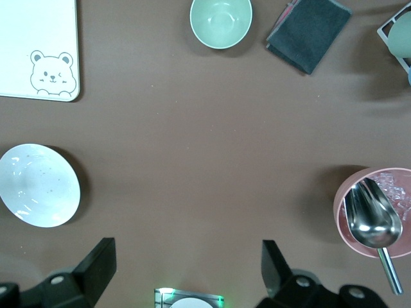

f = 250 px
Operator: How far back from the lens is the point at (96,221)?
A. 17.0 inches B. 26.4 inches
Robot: B.
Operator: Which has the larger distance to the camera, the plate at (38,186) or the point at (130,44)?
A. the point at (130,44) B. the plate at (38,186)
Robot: B.
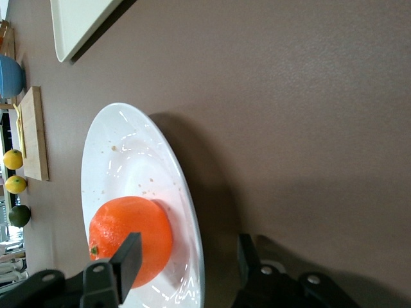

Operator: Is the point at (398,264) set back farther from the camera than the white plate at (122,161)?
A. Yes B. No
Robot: B.
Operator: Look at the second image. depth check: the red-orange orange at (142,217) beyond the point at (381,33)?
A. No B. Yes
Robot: B.
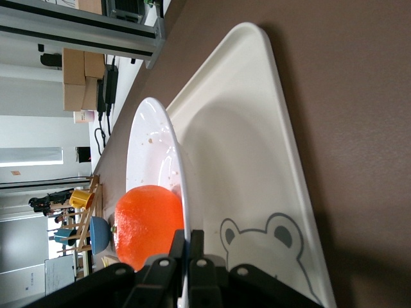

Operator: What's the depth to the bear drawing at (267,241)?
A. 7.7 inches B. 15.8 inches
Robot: A.
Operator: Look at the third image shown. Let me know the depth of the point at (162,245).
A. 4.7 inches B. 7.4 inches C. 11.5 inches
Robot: B.
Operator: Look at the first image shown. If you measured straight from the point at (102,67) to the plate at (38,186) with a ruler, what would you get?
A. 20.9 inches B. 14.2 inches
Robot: B.
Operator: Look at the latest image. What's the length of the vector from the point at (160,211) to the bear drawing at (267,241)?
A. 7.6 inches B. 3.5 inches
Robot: B.
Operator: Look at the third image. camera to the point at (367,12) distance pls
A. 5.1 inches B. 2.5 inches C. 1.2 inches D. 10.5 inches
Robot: A.
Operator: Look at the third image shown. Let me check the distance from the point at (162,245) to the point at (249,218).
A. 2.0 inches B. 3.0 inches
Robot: B.
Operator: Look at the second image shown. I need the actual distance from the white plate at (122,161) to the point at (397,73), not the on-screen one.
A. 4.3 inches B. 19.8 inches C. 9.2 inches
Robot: C.
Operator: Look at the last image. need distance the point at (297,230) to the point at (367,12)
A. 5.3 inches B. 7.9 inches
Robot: A.
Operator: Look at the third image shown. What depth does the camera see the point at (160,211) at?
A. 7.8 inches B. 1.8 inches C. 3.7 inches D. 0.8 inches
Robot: A.
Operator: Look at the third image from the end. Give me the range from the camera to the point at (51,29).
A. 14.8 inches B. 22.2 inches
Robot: B.
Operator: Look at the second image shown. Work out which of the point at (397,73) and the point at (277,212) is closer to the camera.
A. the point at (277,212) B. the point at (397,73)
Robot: B.
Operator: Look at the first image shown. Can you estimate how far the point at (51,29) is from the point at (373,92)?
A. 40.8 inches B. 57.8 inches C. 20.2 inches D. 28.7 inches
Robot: D.
